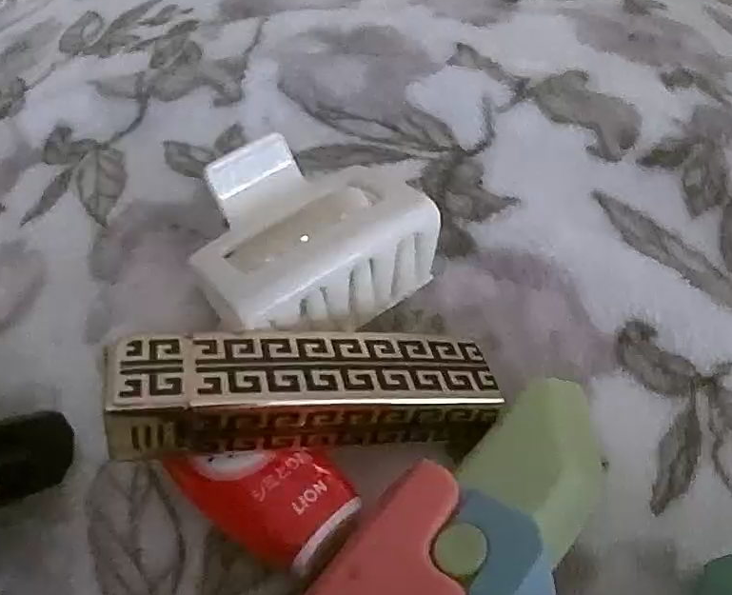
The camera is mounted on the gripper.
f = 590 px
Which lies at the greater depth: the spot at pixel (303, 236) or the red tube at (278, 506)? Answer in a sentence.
Between the spot at pixel (303, 236) and the red tube at (278, 506), the more distant from the lens is the spot at pixel (303, 236).

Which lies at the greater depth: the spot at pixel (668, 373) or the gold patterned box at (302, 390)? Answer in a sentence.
Between the spot at pixel (668, 373) and the gold patterned box at (302, 390), the more distant from the lens is the spot at pixel (668, 373).

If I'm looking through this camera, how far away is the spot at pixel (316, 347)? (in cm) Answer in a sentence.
The spot at pixel (316, 347) sits 11.7 cm from the camera.

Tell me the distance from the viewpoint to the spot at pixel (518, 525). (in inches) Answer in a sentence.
The depth of the spot at pixel (518, 525) is 3.8 in.

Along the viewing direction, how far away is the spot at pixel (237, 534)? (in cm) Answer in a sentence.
The camera is separated from the spot at pixel (237, 534) by 10.7 cm.

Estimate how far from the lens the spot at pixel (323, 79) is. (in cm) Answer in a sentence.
The distance between the lens and the spot at pixel (323, 79) is 19.4 cm.

